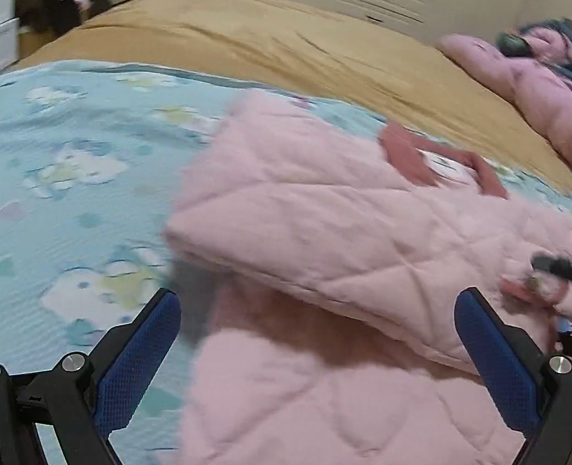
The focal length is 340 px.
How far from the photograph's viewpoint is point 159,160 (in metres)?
0.357

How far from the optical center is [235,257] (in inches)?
8.08

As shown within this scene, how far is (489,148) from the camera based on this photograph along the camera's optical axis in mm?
626

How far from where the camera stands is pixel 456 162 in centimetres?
49.7

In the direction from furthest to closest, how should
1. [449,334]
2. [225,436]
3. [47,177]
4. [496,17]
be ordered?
1. [496,17]
2. [47,177]
3. [449,334]
4. [225,436]

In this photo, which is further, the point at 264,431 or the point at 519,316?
the point at 519,316

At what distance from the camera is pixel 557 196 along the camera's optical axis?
1.891 ft

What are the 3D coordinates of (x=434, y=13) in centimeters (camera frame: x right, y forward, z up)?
(115.0, 205.1, 170.3)

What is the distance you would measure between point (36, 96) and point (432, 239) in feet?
1.757

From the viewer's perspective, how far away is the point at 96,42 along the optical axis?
0.544m

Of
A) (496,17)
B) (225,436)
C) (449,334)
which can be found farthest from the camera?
(496,17)

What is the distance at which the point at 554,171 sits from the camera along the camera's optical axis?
0.703 metres

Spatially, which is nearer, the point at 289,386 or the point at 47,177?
the point at 289,386

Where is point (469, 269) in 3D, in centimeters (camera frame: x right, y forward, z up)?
(14.5, 24.1, -3.2)

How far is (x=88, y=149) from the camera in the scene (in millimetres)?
336

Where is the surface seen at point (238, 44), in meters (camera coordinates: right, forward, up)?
(-0.117, 0.692, 0.431)

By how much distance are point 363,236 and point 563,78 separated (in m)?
1.417

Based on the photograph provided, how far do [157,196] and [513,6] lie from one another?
10.258ft

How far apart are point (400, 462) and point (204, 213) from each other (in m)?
0.204

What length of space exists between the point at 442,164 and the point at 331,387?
39.6 cm

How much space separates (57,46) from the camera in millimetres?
519

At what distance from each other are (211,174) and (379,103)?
20.50 inches

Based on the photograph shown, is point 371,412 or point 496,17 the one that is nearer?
point 371,412
